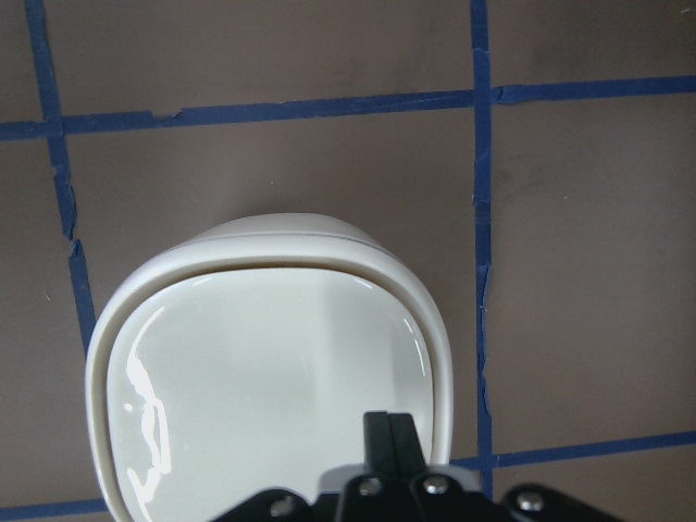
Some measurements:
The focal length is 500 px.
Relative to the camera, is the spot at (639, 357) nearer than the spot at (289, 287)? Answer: No.
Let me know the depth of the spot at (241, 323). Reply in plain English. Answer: I'd say 17.2 centimetres.
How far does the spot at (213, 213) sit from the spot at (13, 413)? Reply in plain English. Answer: I'd say 17.9 centimetres.
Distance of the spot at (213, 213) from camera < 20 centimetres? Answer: No.
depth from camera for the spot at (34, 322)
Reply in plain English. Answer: About 29.9 centimetres.
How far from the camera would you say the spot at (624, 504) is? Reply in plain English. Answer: Depth: 35.9 centimetres.
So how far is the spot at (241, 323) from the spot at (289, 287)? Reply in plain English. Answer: My estimate is 2.1 centimetres.
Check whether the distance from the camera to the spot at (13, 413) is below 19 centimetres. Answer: No.
